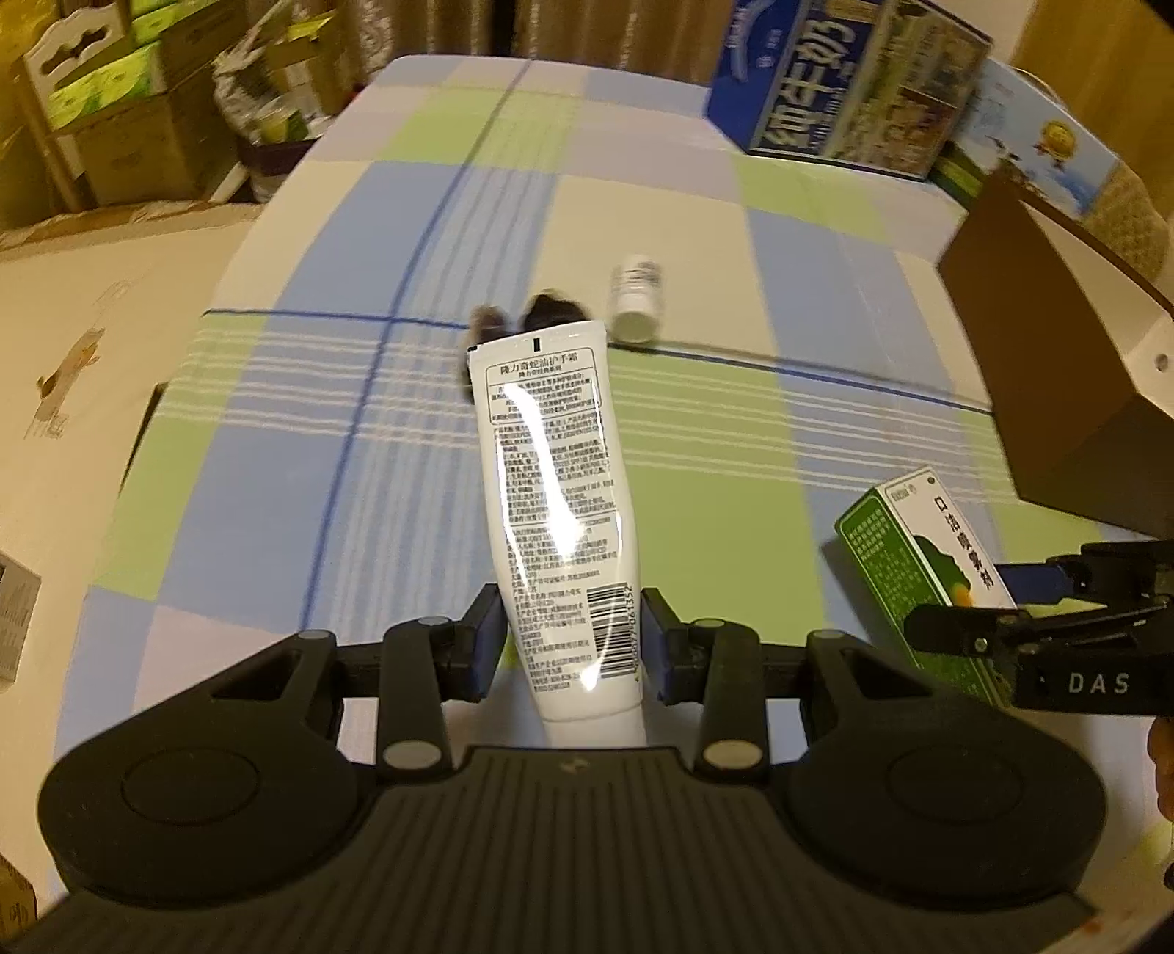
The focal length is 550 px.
(1) Up or down in the image: which way must the white tube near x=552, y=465 move to reach the brown box near x=161, y=147?
Solution: up
(2) Camera-relative depth: does the white tube move closer or farther to get to the brown box near x=161, y=147?
Solution: farther
(3) Which side of the image would the white tube move toward on its way to the brown box near x=161, y=147, the left or the right?
Solution: left
(4) Is the white tube too wide to go between the gripper's fingers at their full opening of 0.02 meters? Reply YES or NO.
Solution: YES.
